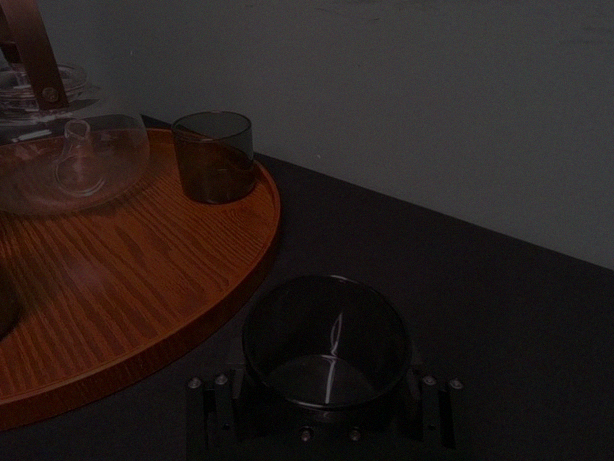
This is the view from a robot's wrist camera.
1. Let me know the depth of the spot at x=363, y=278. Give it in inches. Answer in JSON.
{"answer_in": 10.1}
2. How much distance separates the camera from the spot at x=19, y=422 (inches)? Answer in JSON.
{"answer_in": 6.6}
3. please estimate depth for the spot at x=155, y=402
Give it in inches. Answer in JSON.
{"answer_in": 7.1}
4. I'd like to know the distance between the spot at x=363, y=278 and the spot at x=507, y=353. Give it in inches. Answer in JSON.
{"answer_in": 3.8}
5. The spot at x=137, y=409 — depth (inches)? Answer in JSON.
{"answer_in": 7.0}
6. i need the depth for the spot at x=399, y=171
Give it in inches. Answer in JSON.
{"answer_in": 13.6}
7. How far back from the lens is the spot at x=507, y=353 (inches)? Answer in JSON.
{"answer_in": 8.2}
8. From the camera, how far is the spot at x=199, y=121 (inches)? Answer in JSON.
{"answer_in": 13.2}
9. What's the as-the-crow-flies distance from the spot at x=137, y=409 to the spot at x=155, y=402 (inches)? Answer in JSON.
{"answer_in": 0.3}
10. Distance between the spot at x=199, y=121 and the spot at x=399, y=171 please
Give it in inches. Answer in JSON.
{"answer_in": 7.3}
